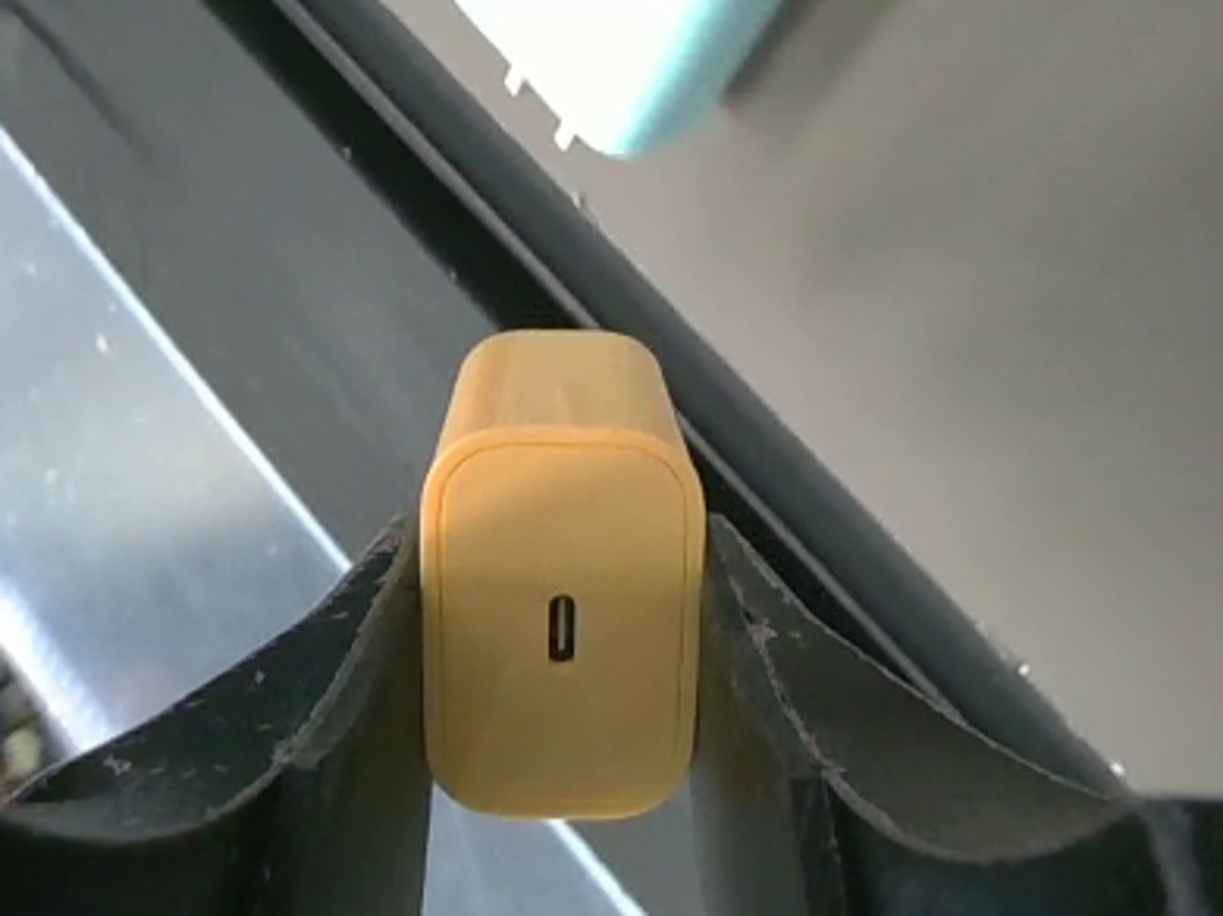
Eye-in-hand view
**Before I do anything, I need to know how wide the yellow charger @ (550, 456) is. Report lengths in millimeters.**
27

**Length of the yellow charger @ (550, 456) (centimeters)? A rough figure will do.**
5

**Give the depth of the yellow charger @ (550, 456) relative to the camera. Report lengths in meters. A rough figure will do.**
0.12

